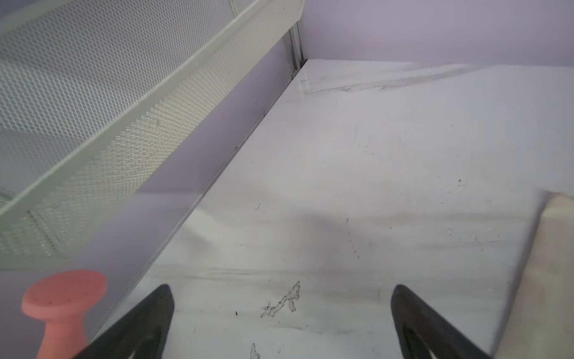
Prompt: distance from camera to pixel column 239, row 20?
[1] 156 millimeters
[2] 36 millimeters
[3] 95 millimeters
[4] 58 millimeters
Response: 1

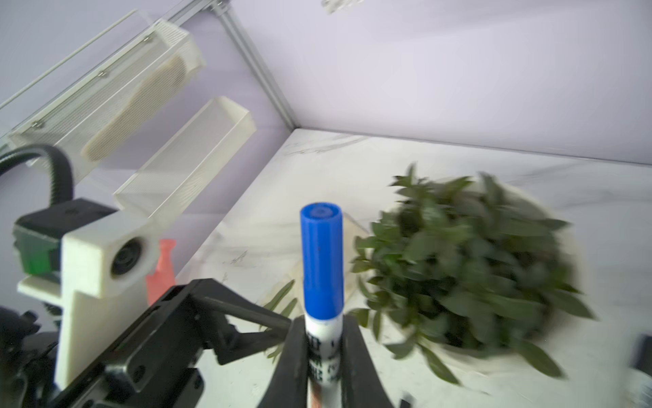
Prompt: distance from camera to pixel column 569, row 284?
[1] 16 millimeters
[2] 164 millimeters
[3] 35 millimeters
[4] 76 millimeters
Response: 2

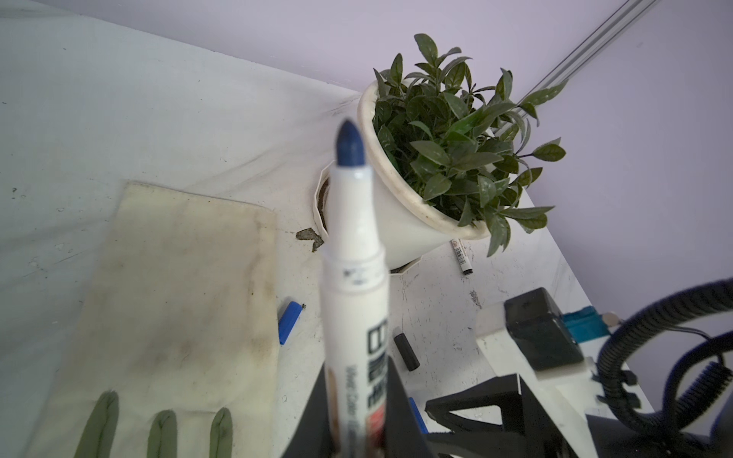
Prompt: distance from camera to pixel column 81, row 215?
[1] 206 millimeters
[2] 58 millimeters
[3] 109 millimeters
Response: 1

